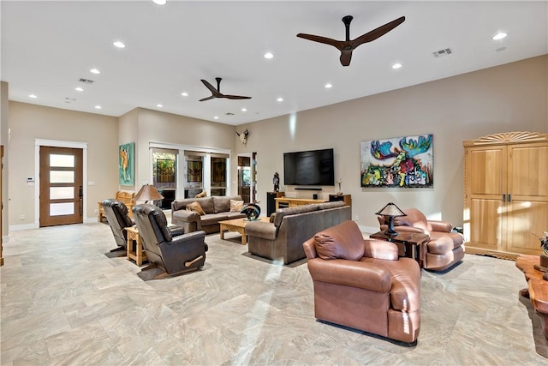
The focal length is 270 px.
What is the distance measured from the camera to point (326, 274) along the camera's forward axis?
2408mm

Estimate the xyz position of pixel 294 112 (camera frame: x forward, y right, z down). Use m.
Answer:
(8.25, 0.61, -2.14)

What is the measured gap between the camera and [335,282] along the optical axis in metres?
2.38

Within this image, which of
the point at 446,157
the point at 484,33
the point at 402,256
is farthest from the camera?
the point at 446,157

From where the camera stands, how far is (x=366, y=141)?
6691mm

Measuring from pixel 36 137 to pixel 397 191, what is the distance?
31.0 ft

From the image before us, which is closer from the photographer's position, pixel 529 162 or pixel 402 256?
pixel 402 256

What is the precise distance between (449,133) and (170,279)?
227 inches

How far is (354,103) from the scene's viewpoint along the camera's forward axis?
6.93 meters

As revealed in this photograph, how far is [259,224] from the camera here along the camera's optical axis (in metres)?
4.63

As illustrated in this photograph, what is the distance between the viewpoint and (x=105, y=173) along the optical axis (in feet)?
27.9

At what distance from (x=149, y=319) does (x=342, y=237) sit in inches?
80.6

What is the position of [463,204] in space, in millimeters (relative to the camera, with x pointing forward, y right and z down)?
(5070, 3553, 401)

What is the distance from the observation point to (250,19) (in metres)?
3.44

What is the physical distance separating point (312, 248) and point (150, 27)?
3513 millimetres

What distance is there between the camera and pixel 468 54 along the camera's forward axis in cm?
445

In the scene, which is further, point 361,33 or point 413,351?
point 361,33

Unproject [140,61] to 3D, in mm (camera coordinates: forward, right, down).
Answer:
(4629, -2277, -2079)

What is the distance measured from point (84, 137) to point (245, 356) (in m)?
8.60

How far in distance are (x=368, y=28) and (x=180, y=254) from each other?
4.04 meters

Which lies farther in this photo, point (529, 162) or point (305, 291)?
point (529, 162)

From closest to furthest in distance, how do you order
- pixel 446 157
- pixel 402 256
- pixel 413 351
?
pixel 413 351 → pixel 402 256 → pixel 446 157

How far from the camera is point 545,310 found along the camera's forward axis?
6.86ft
